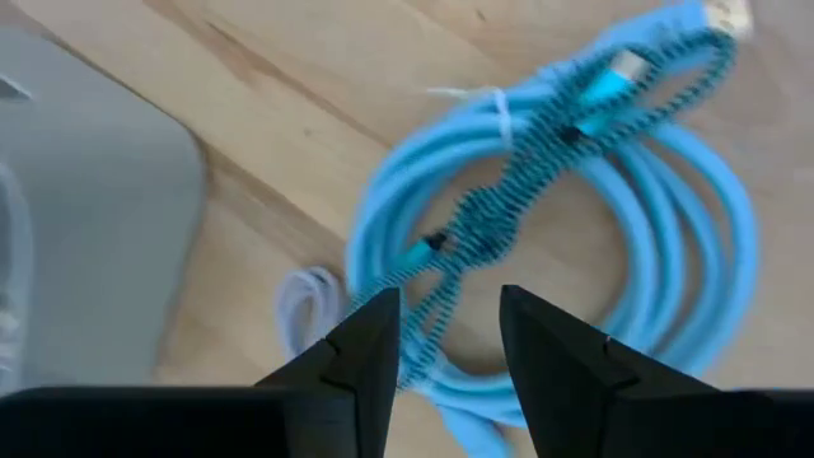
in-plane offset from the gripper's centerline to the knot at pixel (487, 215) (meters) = right: 0.014, up: 0.015
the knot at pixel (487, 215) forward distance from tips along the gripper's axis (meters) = 0.026
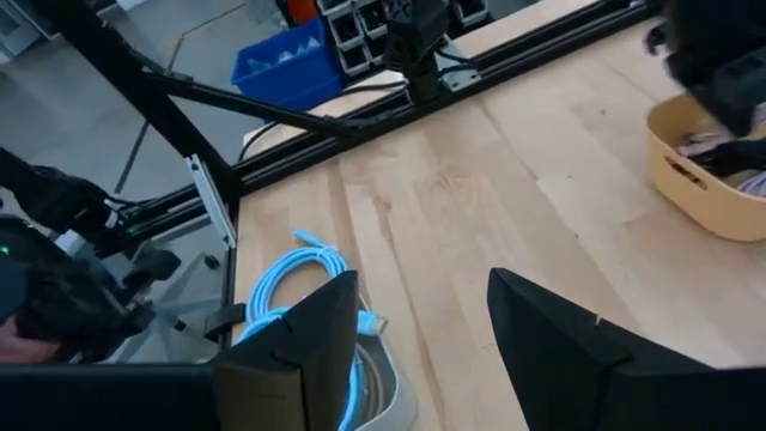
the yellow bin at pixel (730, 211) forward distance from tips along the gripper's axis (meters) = 0.207
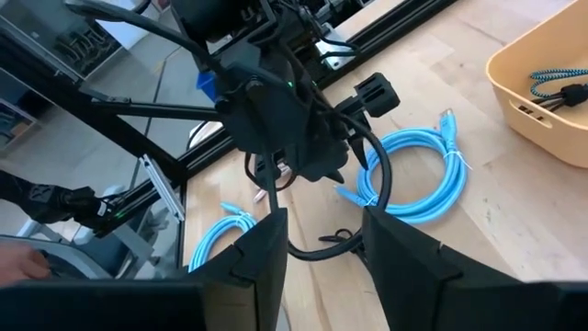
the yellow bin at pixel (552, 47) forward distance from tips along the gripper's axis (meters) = 0.251
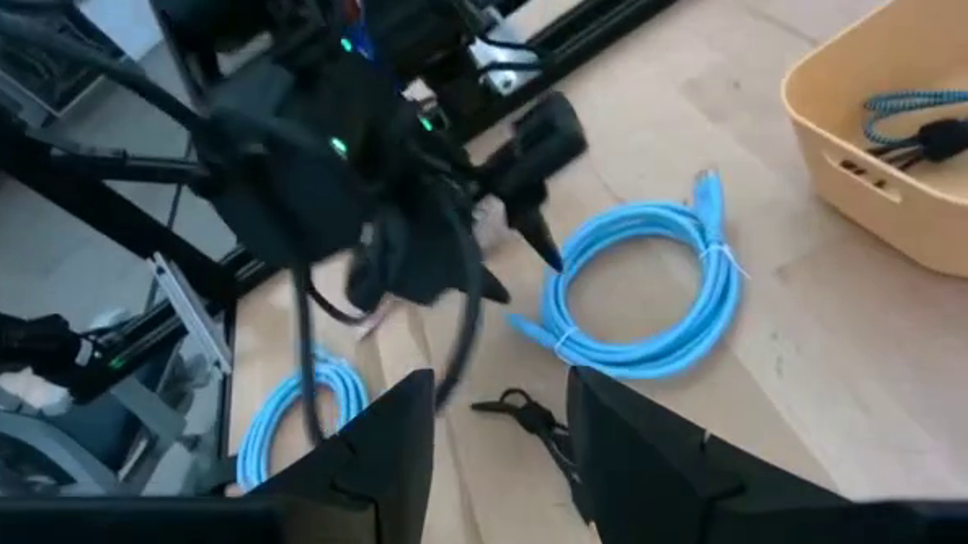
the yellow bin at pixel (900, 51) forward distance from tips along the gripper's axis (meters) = 0.237
